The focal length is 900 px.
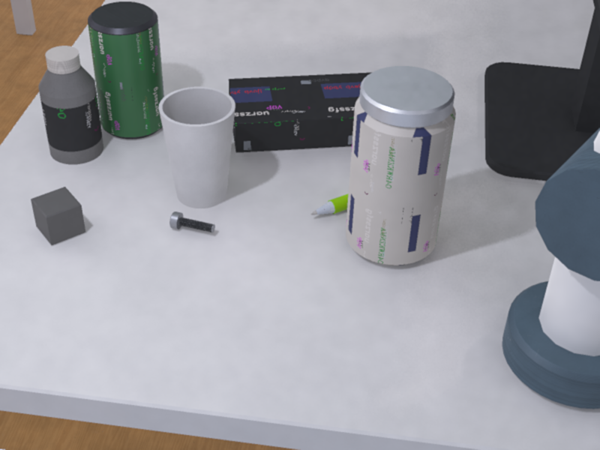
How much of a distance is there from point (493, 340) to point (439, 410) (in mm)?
87

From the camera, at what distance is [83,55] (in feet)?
3.426

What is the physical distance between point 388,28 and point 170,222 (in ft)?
1.513

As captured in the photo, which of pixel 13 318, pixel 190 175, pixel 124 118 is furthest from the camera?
pixel 124 118

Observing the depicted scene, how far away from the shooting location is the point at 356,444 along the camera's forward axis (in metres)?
0.639

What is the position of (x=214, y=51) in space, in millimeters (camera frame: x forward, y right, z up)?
(1059, -100, 204)

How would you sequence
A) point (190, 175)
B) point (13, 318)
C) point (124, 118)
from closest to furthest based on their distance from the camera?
point (13, 318) → point (190, 175) → point (124, 118)

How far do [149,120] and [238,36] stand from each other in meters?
0.239

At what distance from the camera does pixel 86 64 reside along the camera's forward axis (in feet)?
3.373

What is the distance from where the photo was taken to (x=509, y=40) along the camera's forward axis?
1.099 m

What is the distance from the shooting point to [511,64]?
103.1 cm

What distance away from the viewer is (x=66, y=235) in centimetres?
78.1

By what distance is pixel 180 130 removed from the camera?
30.05 inches

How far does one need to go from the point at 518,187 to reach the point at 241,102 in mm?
284

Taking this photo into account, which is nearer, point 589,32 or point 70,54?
point 70,54

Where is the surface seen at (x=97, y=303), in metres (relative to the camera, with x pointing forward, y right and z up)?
(0.724, -0.162, -0.063)

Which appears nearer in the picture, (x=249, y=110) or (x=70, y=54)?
(x=70, y=54)

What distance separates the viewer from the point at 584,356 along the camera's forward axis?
25.37 inches

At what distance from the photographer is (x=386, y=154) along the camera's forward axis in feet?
2.279

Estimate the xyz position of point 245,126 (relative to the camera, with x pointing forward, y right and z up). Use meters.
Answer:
(0.877, -0.053, 0.096)

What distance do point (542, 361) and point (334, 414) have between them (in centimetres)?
15.3

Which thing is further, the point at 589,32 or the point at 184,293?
the point at 589,32

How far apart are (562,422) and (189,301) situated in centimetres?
30.0
